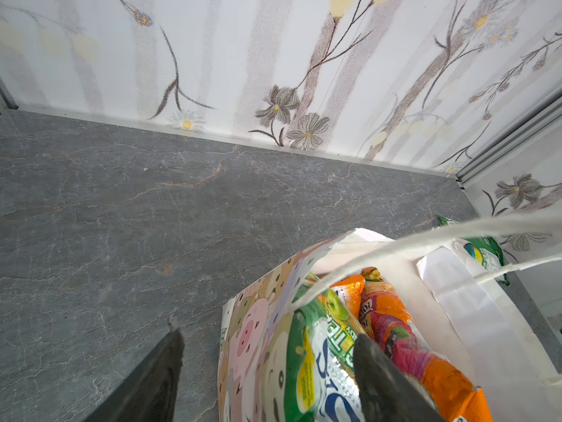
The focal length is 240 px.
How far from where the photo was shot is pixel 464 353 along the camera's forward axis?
0.22 meters

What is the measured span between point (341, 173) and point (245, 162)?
24.3 centimetres

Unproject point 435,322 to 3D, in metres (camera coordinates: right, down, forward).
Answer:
(0.150, 0.101, 0.240)

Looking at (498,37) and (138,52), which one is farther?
(498,37)

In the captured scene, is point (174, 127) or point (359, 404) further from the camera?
point (174, 127)

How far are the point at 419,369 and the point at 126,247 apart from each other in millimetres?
368

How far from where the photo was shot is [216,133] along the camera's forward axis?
53.4 cm

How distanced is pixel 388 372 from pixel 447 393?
0.416 feet

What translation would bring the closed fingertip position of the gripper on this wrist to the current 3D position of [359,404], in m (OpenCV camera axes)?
(0.050, 0.052, 0.041)

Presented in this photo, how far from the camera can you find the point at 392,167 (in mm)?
698

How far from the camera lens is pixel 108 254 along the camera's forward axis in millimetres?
322

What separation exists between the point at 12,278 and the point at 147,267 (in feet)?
0.49

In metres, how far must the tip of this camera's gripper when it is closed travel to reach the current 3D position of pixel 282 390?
0.04

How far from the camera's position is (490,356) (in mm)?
204

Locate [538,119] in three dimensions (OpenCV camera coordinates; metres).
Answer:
(0.683, -0.229, 0.661)

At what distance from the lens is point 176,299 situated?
326 mm

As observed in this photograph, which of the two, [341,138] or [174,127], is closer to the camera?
[174,127]

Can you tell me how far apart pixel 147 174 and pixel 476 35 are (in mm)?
678

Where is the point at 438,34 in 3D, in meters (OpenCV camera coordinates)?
(0.301, -0.316, 0.465)

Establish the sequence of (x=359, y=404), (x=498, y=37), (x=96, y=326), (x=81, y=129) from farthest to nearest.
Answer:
(x=498, y=37), (x=81, y=129), (x=96, y=326), (x=359, y=404)

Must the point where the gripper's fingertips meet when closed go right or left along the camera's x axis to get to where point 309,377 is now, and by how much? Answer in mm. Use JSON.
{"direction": "right", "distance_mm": 19}

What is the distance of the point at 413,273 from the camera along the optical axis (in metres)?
0.25

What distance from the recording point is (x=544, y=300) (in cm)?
61.6

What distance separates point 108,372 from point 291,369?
27.5 centimetres

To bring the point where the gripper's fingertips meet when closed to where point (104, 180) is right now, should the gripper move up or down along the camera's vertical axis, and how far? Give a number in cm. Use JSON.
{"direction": "up", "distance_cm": 9.6}

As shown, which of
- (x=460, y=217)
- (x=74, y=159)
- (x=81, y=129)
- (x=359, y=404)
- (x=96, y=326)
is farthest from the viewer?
(x=460, y=217)

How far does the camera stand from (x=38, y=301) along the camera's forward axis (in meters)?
0.27
